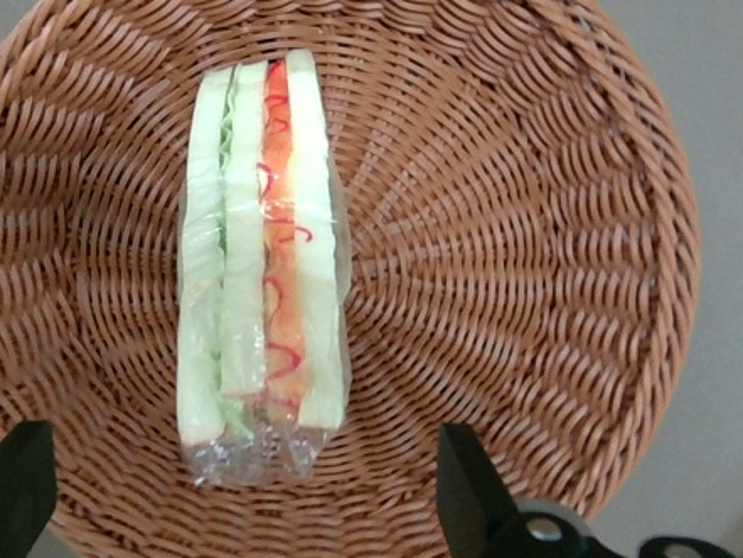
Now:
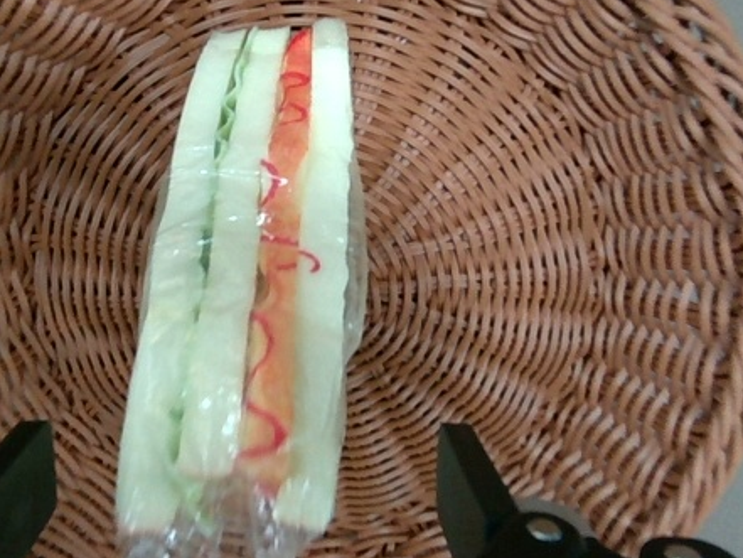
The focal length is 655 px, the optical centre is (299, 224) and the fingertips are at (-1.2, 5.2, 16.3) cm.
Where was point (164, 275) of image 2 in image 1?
[192, 257]
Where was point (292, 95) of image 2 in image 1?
[275, 112]
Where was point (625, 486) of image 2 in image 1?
[594, 406]
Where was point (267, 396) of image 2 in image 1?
[283, 334]
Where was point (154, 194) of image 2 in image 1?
[171, 210]
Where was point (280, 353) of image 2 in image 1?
[289, 301]
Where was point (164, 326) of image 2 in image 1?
[197, 292]
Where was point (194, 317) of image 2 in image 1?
[220, 283]
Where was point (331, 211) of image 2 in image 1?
[316, 195]
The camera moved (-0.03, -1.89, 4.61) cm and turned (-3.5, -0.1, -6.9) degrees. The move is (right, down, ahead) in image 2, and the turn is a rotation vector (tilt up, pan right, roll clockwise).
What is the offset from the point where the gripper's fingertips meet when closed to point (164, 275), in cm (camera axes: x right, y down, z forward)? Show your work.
Match in image 1: (192, 257)
Lens distortion: small
With the camera's turn undone = (192, 257) rotated by (3.5, 0.1, 6.9) degrees = (192, 204)
Shift in y = 204 - 275 = -71 px
Pixels from centre = 204 - 224 = -20 px
Depth = (focal length * move down - pixels from centre * move ahead) / shift = (655 * (-1.89) - (-20) * 4.61) / (-71) = (-1237.95 - (-92.2)) / (-71) = -1145.75 / (-71) = 16.1 cm
Right of the camera = (x - centre x) * depth / focal length = (164 - 299) * 16.1 / 655 = -3.3 cm
Down from the camera = (y - centre y) * depth / focal length = (275 - 224) * 16.1 / 655 = 1.3 cm
Offset = (right, down, depth) - fingertips = (-3.3, 1.3, 16.1) - (-1.2, 5.2, 16.3) = (-2.1, -3.9, -0.2) cm
Between the fingers? no
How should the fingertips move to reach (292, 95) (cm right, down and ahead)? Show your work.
Match in image 1: (275, 112)
Lens distortion: small
With the camera's turn undone = (275, 112) rotated by (3.5, 0.1, 6.9) degrees = (292, 68)
Shift in y = 68 - 95 = -27 px
Pixels from centre = 68 - 224 = -156 px
Depth = (focal length * move down - pixels from centre * move ahead) / shift = (655 * (-1.89) - (-156) * 4.61) / (-27) = (-1237.95 - (-719.16)) / (-27) = -518.79 / (-27) = 19.2 cm
Right of the camera = (x - centre x) * depth / focal length = (292 - 299) * 19.2 / 655 = -0.2 cm
Down from the camera = (y - centre y) * depth / focal length = (95 - 224) * 19.2 / 655 = -3.8 cm
Offset = (right, down, depth) - fingertips = (-0.2, -3.8, 19.2) - (-1.2, 5.2, 16.3) = (1.0, -9.0, 2.9) cm
Between the fingers? no
